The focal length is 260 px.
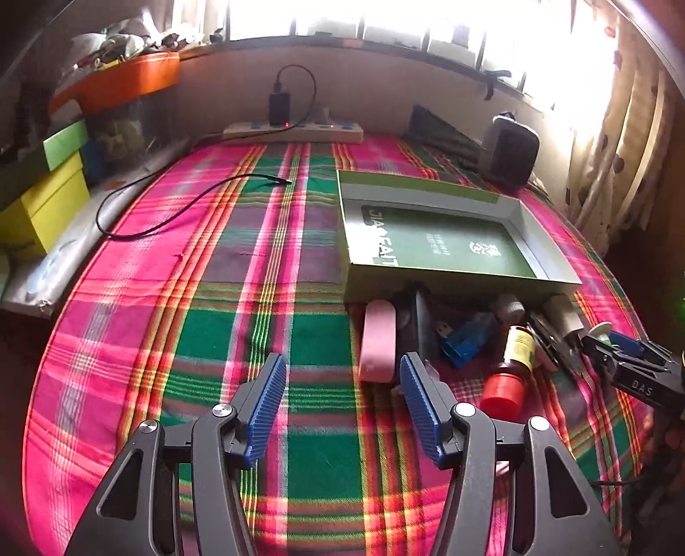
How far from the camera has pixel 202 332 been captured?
0.15m

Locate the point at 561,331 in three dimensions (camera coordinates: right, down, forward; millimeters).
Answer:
(195, 36, 172)

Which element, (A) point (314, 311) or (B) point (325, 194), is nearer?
(A) point (314, 311)

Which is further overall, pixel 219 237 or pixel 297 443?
pixel 219 237

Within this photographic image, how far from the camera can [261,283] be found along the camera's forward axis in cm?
18.7

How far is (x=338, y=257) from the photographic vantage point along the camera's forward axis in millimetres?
211

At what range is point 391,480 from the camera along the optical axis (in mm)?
108

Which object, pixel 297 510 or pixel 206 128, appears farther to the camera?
pixel 206 128

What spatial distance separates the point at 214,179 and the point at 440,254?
0.930 ft

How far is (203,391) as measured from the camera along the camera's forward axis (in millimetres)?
129

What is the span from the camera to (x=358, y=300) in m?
0.18

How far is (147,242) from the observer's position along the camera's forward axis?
204 millimetres

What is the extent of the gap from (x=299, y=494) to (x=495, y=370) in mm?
128

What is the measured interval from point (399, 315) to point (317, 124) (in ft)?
1.40

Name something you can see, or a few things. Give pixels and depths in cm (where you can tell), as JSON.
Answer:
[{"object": "open green box", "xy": [449, 240], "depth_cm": 24.6}, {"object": "red-capped brown bottle", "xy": [511, 370], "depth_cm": 12.5}, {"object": "power strip", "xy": [295, 131], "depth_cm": 39.9}, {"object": "orange bin", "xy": [124, 84]}, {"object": "pink case", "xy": [377, 340], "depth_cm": 14.0}, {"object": "loose cable", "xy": [183, 210]}]

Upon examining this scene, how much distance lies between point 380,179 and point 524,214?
0.19 metres

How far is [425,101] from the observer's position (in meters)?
0.45

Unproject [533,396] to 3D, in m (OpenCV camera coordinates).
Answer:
(0.139, 0.077, 0.142)
